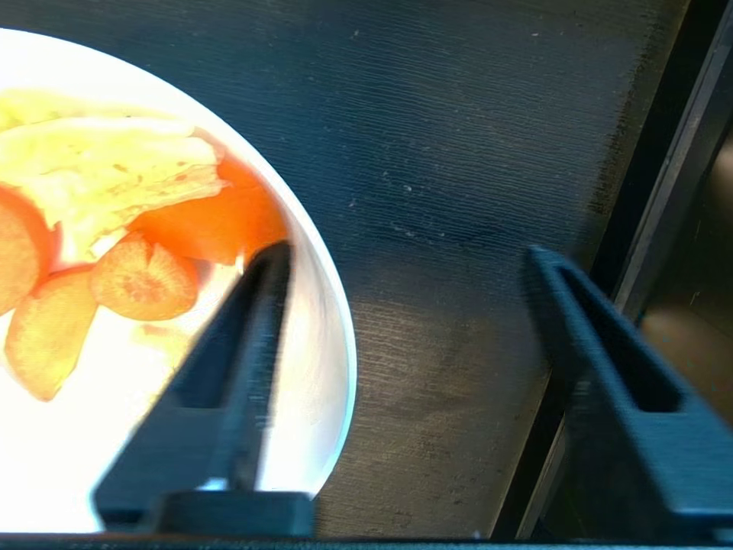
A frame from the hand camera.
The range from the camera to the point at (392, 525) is 6 inches.
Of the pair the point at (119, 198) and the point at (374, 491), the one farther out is the point at (374, 491).
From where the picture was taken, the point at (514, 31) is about 4 inches away.
